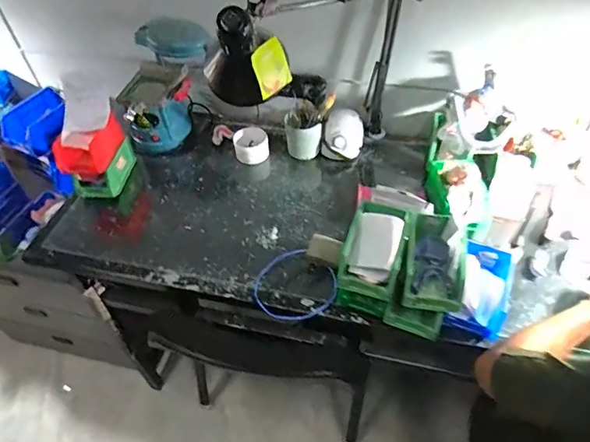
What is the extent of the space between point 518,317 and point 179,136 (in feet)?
3.06

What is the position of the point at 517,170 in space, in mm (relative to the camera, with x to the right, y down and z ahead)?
(539, -122, 1056)

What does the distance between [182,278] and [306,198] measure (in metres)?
0.35

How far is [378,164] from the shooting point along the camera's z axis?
1.21 meters

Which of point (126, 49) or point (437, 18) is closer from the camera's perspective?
point (437, 18)

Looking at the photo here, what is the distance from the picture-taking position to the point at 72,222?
42.51 inches

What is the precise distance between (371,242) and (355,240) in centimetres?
2.9

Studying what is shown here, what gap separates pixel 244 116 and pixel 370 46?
0.41m

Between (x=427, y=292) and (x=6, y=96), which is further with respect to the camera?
(x=6, y=96)

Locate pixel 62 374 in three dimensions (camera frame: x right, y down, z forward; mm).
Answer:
(-791, 524, 1482)

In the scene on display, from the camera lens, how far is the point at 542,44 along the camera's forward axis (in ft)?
3.30

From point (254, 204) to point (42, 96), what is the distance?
770 millimetres

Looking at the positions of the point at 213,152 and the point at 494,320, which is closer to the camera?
the point at 494,320

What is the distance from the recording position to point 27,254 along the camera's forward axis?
1.03 meters

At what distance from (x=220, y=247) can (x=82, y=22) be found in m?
0.81

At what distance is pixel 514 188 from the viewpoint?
3.407ft

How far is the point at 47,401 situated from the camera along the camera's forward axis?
4.756ft

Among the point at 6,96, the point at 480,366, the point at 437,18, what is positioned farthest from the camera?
the point at 6,96

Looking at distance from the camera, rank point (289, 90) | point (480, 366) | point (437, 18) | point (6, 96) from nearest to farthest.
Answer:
point (480, 366) → point (437, 18) → point (289, 90) → point (6, 96)

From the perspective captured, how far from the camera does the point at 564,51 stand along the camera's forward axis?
1009mm

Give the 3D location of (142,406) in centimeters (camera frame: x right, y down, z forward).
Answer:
(-49.8, 60.6, 141.9)

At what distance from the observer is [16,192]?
1141 millimetres

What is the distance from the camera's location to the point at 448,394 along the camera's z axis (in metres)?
1.28
